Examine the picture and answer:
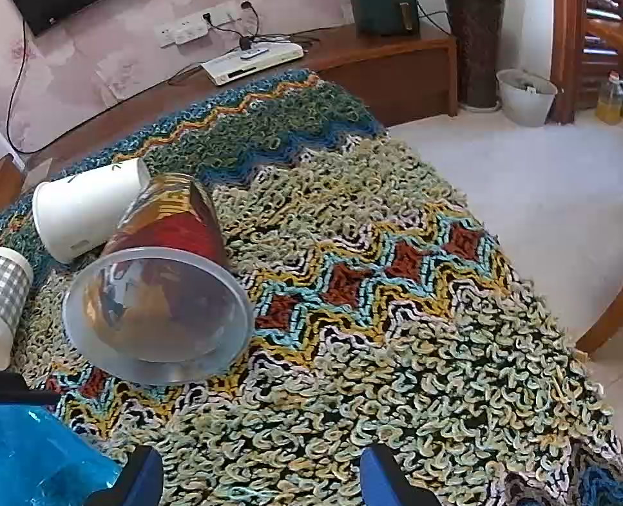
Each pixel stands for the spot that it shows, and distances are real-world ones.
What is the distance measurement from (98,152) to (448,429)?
47.1 centimetres

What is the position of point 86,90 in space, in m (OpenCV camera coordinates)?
(-0.857, -0.718, 1.339)

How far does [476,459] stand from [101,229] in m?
0.287

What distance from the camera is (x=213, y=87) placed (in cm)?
125.5

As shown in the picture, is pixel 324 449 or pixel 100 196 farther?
pixel 100 196

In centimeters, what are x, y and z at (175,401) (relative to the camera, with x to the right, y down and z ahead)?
(-7.3, 7.8, 19.3)

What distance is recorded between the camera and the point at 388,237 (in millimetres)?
245

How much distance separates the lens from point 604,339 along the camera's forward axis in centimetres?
75.9

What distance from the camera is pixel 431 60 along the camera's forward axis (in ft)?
4.466

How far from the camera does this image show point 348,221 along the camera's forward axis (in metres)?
0.254

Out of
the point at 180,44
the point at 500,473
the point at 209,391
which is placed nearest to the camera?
the point at 500,473

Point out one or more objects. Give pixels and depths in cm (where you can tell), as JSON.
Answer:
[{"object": "white cup", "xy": [86, 210], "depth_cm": 26.2}, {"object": "cloth", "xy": [386, 378], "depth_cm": 18.2}, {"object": "red printed wall", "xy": [161, 306], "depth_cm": 21.9}, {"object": "blue cup", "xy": [31, 474]}]

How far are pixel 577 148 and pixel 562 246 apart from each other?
642 mm

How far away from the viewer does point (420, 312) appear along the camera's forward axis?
205 mm

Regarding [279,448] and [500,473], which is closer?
[500,473]

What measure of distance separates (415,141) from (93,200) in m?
1.387

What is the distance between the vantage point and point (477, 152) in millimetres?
1383

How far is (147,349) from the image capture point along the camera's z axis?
20.0 cm
